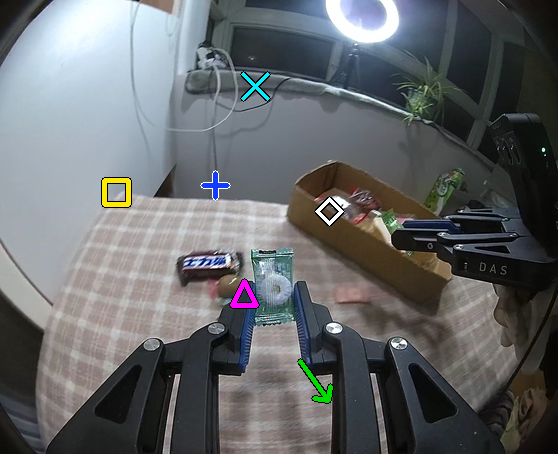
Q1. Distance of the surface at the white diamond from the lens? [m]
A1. 0.260

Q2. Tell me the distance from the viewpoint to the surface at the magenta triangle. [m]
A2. 0.107

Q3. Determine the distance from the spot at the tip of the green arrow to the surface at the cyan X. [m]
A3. 0.702

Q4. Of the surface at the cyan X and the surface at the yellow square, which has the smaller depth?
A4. surface at the yellow square

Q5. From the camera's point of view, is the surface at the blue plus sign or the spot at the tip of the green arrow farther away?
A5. surface at the blue plus sign

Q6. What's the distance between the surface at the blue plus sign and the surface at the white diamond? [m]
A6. 0.589

